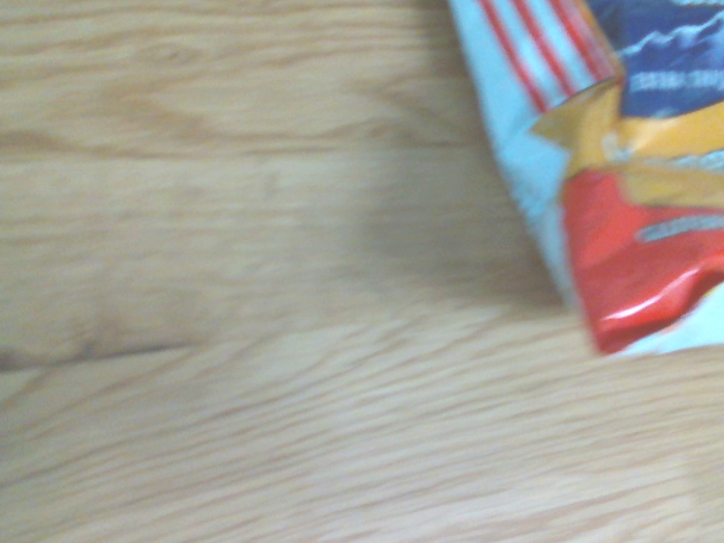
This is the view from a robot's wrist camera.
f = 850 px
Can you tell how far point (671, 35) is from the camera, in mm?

245

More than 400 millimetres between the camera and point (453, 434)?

No.

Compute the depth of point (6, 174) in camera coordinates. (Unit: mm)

221

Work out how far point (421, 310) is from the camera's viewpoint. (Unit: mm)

252

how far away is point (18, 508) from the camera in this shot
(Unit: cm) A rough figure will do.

20

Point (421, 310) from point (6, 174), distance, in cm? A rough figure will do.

12

